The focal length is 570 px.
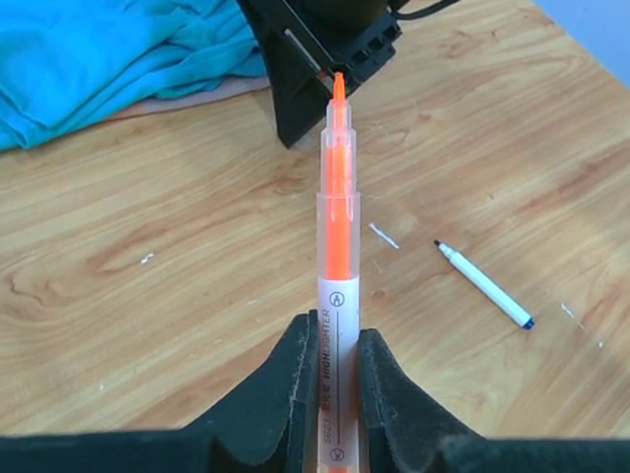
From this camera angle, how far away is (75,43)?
37.6 cm

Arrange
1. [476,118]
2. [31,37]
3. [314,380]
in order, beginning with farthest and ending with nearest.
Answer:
[476,118] > [31,37] > [314,380]

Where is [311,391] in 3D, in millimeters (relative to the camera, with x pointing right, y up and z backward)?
(-1, -32, -116)

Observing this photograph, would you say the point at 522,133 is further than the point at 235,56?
Yes

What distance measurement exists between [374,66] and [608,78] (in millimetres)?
375

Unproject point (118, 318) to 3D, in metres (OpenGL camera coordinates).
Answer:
(-0.107, -0.045, -0.314)

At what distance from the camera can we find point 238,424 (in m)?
0.083

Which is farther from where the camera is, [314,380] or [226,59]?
[226,59]

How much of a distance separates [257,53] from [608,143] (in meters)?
0.336

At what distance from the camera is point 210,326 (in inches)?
12.78

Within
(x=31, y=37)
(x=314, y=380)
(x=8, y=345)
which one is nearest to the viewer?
(x=314, y=380)

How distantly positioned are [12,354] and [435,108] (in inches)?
14.26

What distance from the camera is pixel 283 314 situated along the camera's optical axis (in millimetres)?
340

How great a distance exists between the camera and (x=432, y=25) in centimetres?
55.6

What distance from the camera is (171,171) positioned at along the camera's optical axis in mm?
379

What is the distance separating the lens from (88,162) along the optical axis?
36.6 centimetres

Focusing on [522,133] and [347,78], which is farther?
[522,133]

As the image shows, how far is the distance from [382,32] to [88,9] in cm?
20.3

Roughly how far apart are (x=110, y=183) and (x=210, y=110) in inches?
3.79

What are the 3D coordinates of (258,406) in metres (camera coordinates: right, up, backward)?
(-0.009, -0.027, -0.091)

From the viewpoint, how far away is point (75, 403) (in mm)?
283

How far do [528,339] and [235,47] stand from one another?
0.941 ft

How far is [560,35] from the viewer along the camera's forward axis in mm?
613
